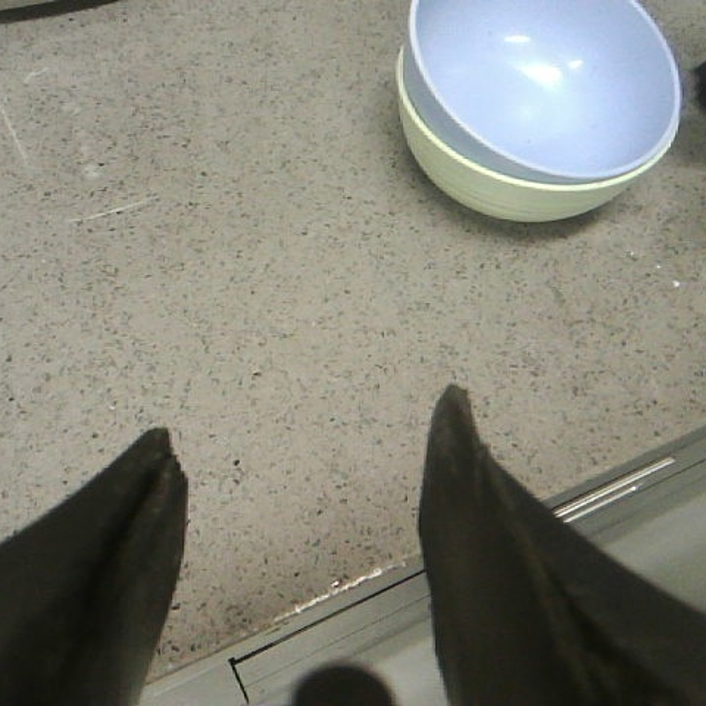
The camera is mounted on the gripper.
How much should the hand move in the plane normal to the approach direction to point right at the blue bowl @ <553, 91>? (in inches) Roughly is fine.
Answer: Move the gripper 5 inches to the right and 2 inches up.
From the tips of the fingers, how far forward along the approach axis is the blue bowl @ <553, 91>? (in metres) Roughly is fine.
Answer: 0.32 metres ahead.
